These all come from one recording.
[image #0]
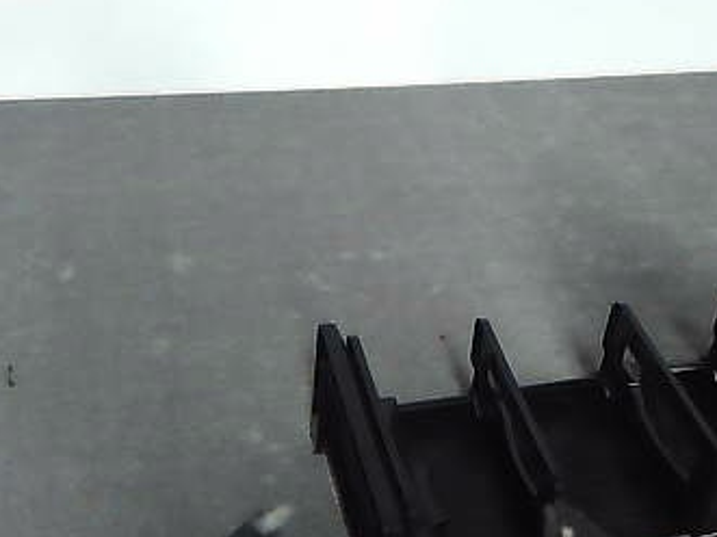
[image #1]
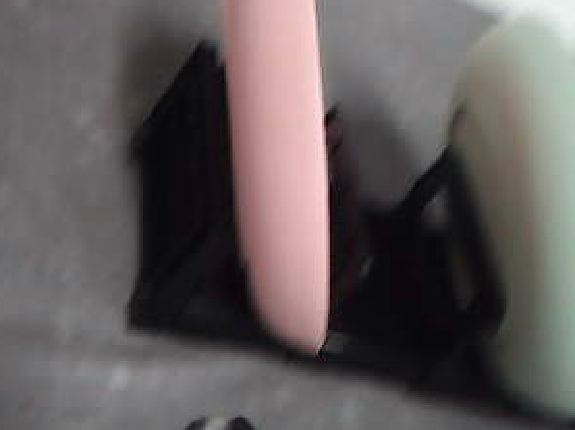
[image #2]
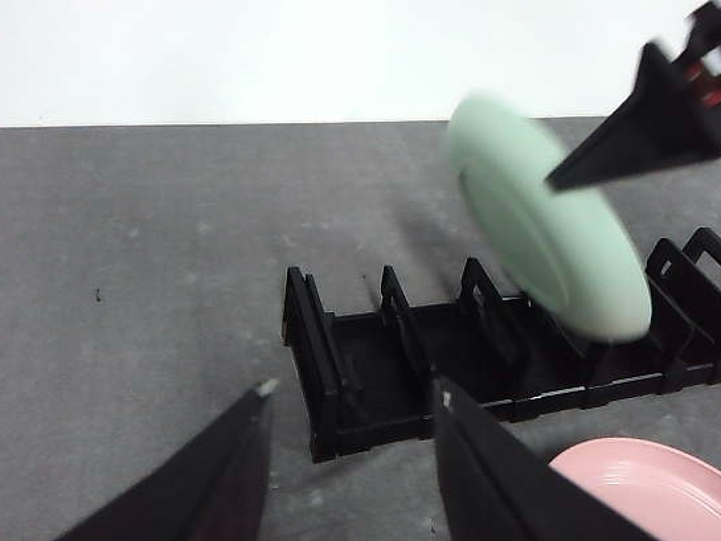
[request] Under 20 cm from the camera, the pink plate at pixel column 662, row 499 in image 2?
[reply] Nope.
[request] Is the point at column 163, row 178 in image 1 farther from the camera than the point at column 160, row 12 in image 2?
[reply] Nope.
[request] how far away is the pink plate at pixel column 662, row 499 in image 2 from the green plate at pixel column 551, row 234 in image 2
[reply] 24.4 cm.
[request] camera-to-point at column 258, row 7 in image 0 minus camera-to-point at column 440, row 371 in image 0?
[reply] 18.9 cm.
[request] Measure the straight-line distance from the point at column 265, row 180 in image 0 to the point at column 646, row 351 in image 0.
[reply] 31.1 cm.
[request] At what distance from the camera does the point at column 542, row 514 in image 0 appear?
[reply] 44.1 cm.
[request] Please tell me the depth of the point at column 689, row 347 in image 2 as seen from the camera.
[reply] 51.9 cm.
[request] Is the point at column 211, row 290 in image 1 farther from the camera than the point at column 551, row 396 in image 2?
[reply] Nope.
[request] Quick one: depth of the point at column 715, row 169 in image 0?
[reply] 72.9 cm.
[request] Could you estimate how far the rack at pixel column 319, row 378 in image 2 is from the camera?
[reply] 39.1 cm.
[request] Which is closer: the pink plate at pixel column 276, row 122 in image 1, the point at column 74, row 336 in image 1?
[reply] The pink plate at pixel column 276, row 122 in image 1.
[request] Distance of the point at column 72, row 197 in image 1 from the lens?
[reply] 40.9 cm.
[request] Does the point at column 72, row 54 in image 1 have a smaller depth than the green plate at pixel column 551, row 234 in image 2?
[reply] Nope.
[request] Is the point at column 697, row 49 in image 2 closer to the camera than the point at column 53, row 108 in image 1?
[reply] Yep.
